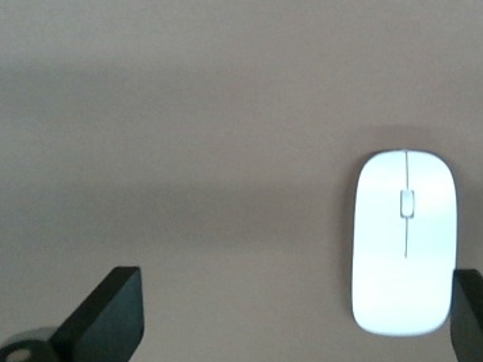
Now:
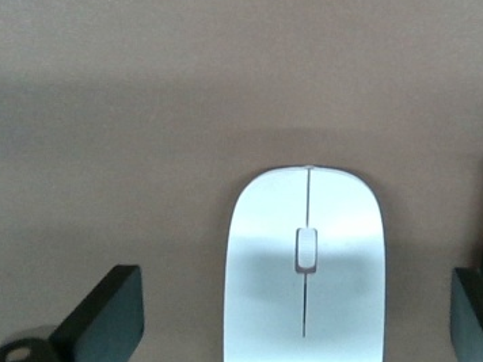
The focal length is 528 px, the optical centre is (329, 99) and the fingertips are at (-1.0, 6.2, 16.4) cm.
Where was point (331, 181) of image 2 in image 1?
[421, 159]
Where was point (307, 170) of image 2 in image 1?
[404, 152]
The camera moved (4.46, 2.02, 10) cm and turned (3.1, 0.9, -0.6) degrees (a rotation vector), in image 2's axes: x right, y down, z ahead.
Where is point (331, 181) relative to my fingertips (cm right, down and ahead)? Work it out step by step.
Match in image 1: (421, 159)
Lens distortion: small
Without the rotation = (421, 159) rotated by (-3.1, -0.9, 0.6) degrees = (412, 189)
Shift in x = 412 - 331 = 81 px
Pixels from centre = 412 - 329 = 83 px
Depth = (focal length * move right - pixels from centre * move ahead) / shift = (528 * 4.46 - 83 * 10) / 81 = (2354.88 - 830) / 81 = 1524.88 / 81 = 18.8 cm
Right of the camera = (x - centre x) * depth / focal length = (331 - 329) * 18.8 / 528 = 0.1 cm
Down from the camera = (y - centre y) * depth / focal length = (181 - 99) * 18.8 / 528 = 2.9 cm
From the fingertips = (right, down, depth) - fingertips = (0.1, 2.9, 18.8) - (-1.0, 6.2, 16.4) = (1.1, -3.3, 2.4) cm
Between the fingers? no
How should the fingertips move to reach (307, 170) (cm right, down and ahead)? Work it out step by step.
Match in image 1: (404, 152)
Lens distortion: small
Without the rotation = (404, 152) rotated by (-3.1, -0.9, 0.6) degrees = (395, 182)
Shift in x = 395 - 307 = 88 px
Pixels from centre = 395 - 329 = 66 px
Depth = (focal length * move right - pixels from centre * move ahead) / shift = (528 * 4.46 - 66 * 10) / 88 = (2354.88 - 660) / 88 = 1694.88 / 88 = 19.3 cm
Right of the camera = (x - centre x) * depth / focal length = (307 - 329) * 19.3 / 528 = -0.8 cm
Down from the camera = (y - centre y) * depth / focal length = (170 - 99) * 19.3 / 528 = 2.6 cm
From the fingertips = (right, down, depth) - fingertips = (-0.8, 2.6, 19.3) - (-1.0, 6.2, 16.4) = (0.2, -3.6, 2.9) cm
Between the fingers? no
